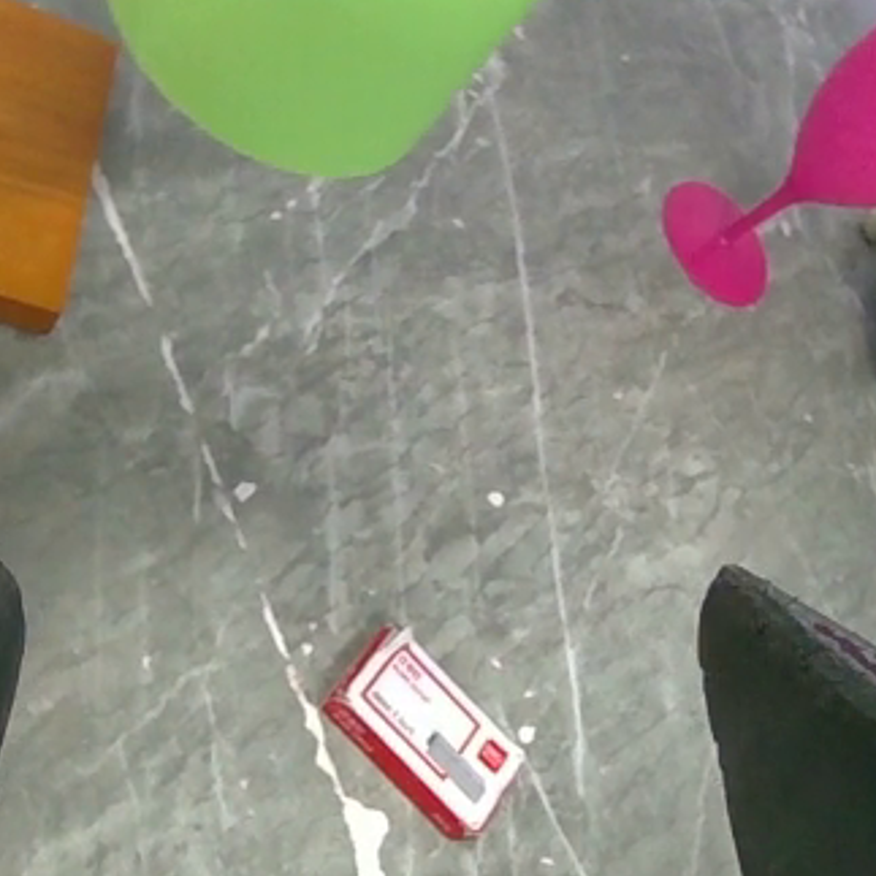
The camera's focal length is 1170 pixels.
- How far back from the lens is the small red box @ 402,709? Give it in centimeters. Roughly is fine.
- about 40cm
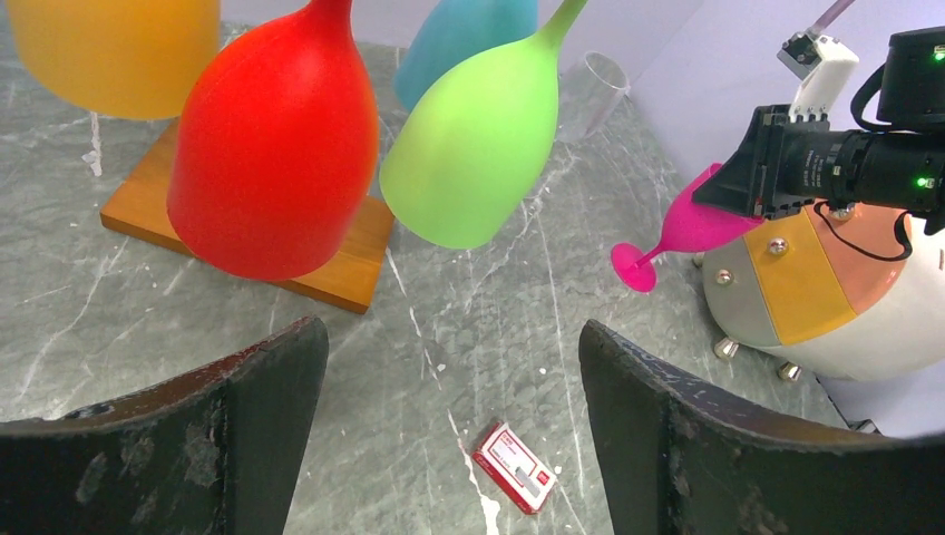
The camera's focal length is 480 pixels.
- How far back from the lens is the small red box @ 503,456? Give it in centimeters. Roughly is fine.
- about 40cm
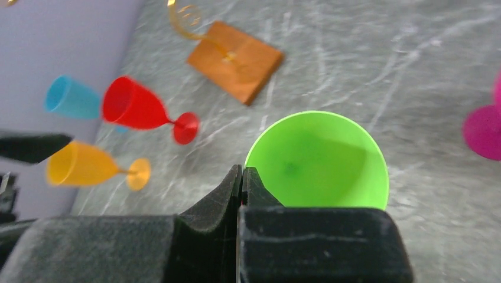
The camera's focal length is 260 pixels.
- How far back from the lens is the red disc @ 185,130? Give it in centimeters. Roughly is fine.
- about 56cm
